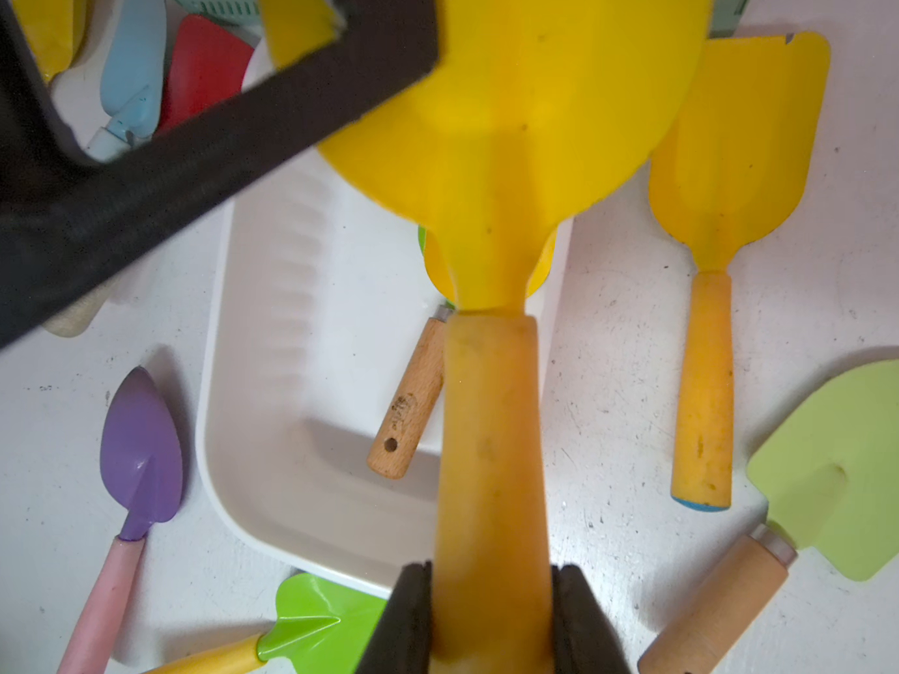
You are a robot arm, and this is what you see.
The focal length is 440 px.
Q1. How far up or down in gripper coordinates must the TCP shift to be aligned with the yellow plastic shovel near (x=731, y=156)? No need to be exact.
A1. 7 centimeters up

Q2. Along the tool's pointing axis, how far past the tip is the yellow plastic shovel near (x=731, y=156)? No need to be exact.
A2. roughly 17 centimeters

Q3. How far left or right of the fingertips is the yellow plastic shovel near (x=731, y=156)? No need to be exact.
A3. 11 centimeters right

